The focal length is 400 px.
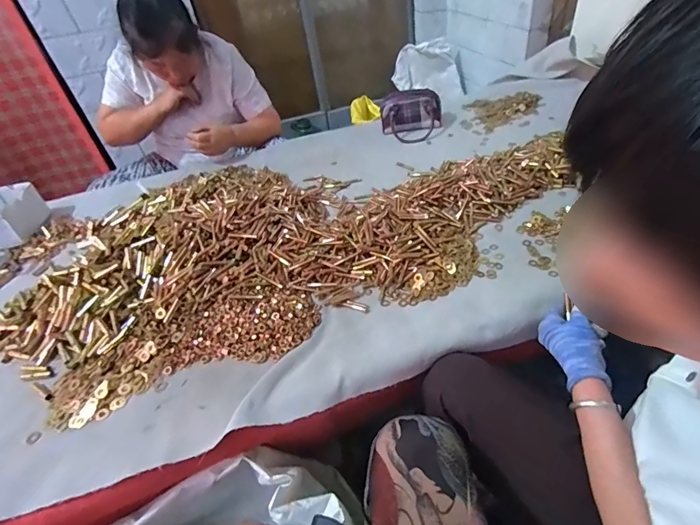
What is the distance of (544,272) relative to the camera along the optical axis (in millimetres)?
660

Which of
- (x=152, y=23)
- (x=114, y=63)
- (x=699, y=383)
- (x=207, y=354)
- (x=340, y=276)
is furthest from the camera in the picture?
(x=114, y=63)

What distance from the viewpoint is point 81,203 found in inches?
43.52

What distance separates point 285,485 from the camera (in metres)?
0.551

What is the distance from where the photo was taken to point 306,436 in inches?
25.03

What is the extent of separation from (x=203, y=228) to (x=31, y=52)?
135.8cm

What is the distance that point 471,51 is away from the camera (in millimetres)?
1705

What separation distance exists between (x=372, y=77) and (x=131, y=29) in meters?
1.265

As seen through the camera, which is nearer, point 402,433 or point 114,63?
point 402,433

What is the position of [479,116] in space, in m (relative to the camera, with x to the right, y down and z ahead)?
(0.395, -0.441, 1.149)

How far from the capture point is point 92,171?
5.813 ft

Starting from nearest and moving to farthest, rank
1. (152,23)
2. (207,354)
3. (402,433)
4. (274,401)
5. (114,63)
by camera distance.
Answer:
(402,433)
(274,401)
(207,354)
(152,23)
(114,63)

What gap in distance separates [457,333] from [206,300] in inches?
16.76

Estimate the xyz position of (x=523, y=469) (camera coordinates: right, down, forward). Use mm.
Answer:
(274, 325, 601)

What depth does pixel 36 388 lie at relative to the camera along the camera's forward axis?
0.652 metres

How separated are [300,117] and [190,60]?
0.877 meters

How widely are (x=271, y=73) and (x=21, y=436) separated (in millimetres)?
1715

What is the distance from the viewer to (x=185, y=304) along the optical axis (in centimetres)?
69.8

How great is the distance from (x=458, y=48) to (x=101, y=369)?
70.42 inches

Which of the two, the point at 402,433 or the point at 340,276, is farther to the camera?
the point at 340,276

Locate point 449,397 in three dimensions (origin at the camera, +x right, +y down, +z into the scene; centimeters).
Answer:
(18.1, 24.2, 69.8)

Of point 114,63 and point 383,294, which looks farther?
point 114,63

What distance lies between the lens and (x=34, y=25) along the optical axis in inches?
57.22
